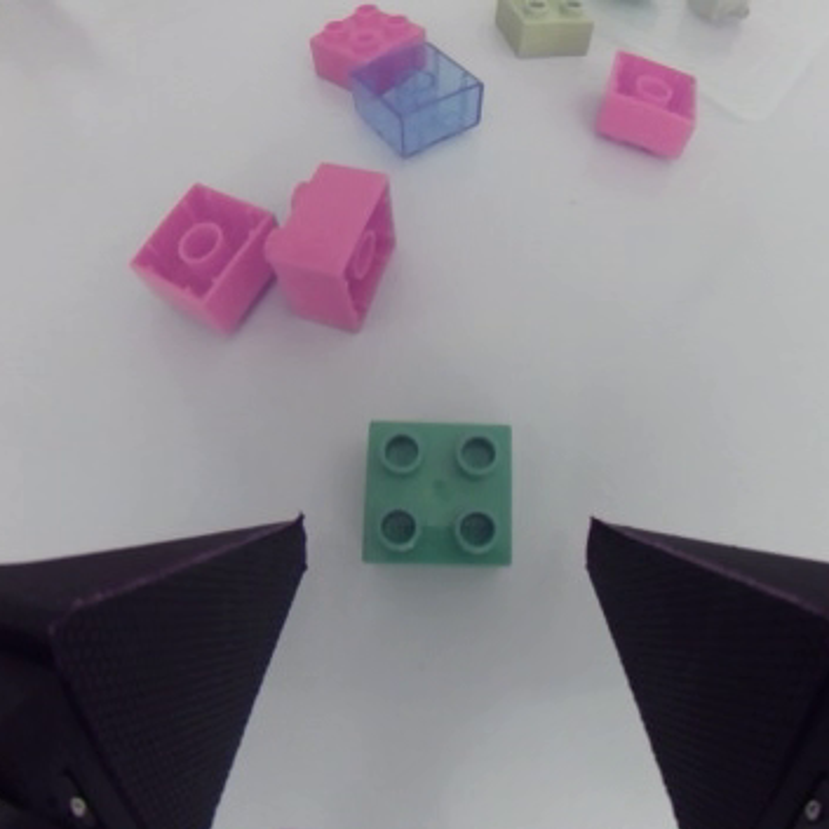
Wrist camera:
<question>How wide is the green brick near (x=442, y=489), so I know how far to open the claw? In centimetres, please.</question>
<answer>3.1 centimetres</answer>
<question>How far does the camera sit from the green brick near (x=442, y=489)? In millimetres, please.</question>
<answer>112 millimetres</answer>
